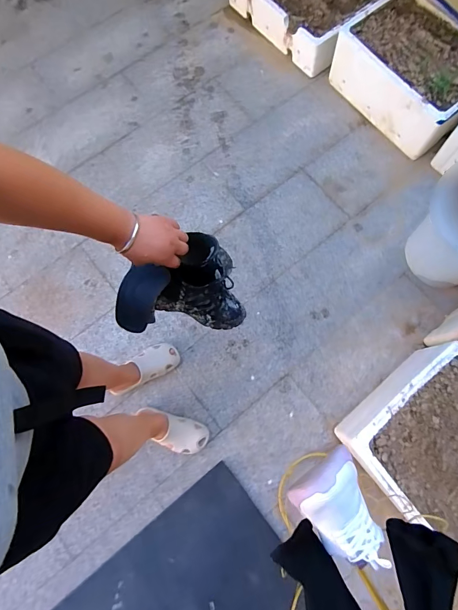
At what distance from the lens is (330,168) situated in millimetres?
1408

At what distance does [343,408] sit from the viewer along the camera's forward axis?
1.22 m

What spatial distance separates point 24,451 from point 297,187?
1269 mm

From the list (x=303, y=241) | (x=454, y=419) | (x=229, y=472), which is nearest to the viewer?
(x=454, y=419)

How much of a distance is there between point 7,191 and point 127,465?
3.645 ft

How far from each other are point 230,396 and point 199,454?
0.708ft

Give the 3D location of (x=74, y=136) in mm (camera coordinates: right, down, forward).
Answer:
(-646, -722, 1547)

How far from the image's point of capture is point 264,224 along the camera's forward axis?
4.575 ft

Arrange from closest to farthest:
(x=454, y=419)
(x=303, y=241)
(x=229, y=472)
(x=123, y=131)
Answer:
(x=454, y=419)
(x=229, y=472)
(x=303, y=241)
(x=123, y=131)

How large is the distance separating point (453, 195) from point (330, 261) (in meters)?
0.47

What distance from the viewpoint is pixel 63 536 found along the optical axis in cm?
125.8

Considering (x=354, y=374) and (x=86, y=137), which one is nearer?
(x=354, y=374)

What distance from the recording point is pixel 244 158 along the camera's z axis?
1455 millimetres

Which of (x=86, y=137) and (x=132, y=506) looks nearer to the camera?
(x=132, y=506)

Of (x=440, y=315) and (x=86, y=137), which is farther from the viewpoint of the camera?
(x=86, y=137)

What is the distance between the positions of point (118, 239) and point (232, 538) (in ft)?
3.49

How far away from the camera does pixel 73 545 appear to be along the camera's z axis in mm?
1235

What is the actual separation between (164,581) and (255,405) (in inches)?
24.15

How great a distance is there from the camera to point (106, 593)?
1189 mm

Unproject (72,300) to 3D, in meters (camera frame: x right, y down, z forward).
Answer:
(-0.574, -0.019, 1.377)

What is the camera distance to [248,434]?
1.24 metres

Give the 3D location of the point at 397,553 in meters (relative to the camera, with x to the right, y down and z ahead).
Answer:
(0.240, 0.349, 0.479)

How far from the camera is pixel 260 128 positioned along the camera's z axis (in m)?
1.49
